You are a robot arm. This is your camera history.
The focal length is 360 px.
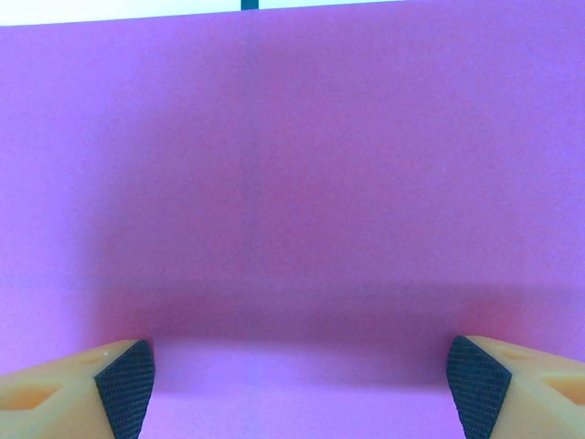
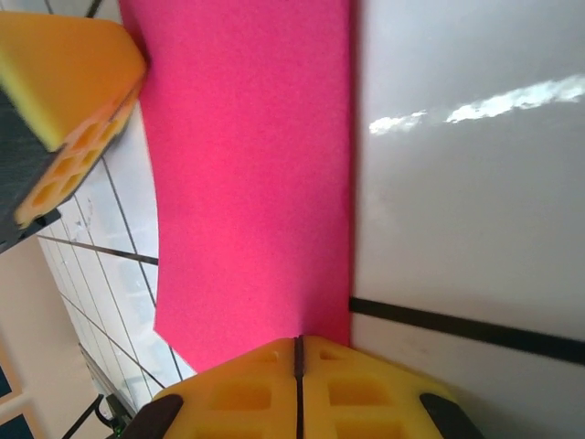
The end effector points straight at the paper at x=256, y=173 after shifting one centimetre to the left and four centimetres up.
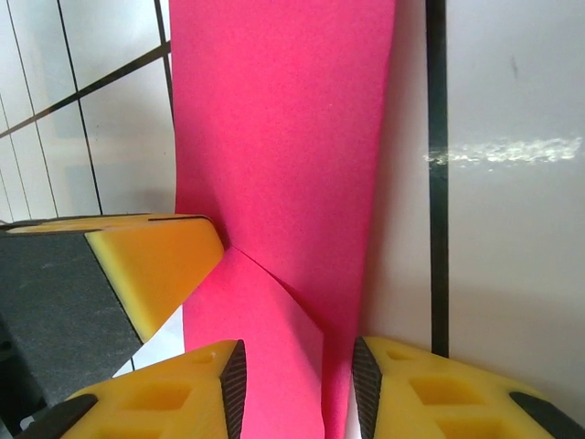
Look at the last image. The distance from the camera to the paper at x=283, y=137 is ten centimetres.
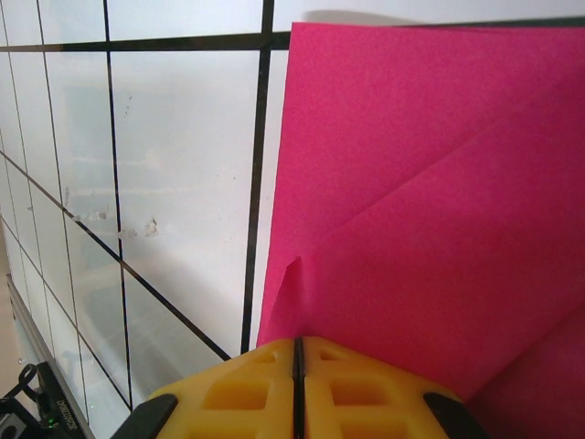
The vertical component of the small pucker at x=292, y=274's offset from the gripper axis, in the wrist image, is two centimetres up.
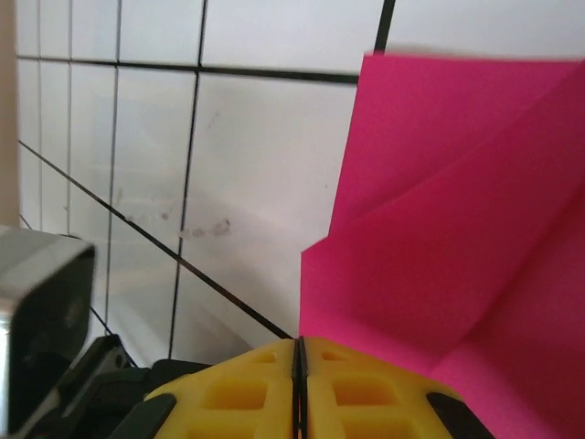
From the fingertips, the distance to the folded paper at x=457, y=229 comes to five centimetres.
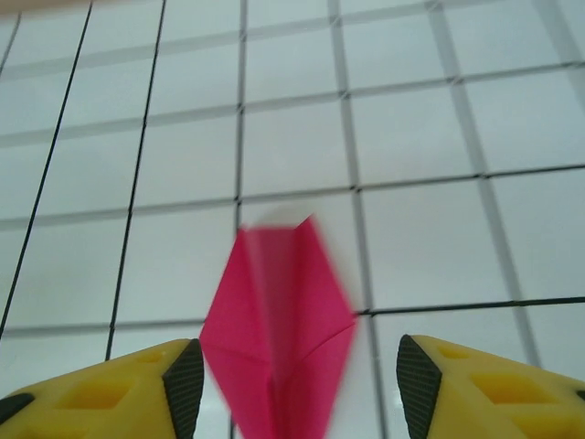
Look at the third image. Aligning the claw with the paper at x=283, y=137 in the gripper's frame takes zero centimetres to the left and five centimetres up.
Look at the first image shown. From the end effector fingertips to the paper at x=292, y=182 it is four centimetres.
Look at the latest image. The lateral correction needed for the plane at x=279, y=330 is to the left.
